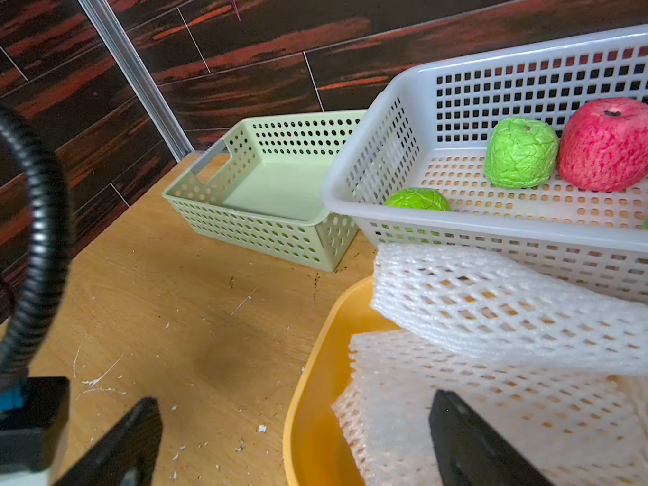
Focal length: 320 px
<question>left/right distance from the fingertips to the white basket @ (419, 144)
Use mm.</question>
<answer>right by 172</answer>
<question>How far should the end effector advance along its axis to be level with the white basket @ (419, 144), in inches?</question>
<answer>14.8</answer>
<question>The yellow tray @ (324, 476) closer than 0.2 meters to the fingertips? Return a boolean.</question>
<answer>true</answer>
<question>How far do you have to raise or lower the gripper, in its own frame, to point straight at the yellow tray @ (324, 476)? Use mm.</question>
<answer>down by 135</answer>
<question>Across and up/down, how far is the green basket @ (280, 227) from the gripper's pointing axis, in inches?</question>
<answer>left by 0.5 and down by 2.7</answer>
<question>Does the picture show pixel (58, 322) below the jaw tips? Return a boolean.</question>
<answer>false</answer>
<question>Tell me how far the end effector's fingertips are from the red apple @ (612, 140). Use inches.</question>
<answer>13.7</answer>
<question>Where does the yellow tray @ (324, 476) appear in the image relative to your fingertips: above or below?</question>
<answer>below</answer>
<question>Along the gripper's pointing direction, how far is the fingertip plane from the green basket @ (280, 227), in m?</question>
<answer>0.254</answer>
